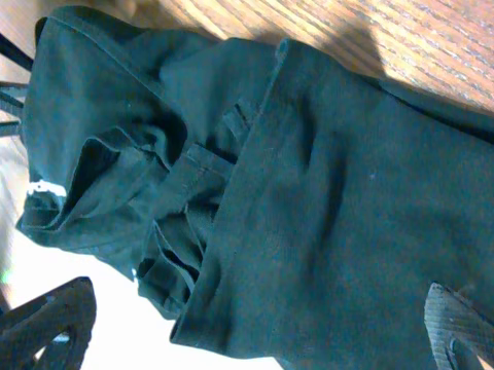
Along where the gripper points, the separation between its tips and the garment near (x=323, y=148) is 12 centimeters.
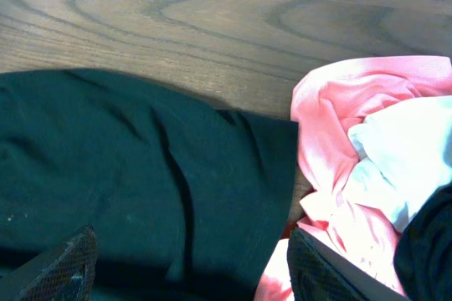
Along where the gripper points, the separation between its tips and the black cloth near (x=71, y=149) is 19 centimeters.
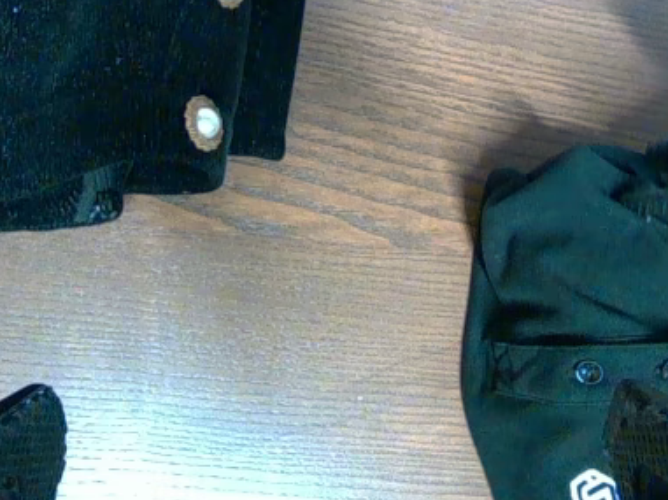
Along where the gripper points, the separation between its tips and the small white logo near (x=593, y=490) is 13 centimeters.
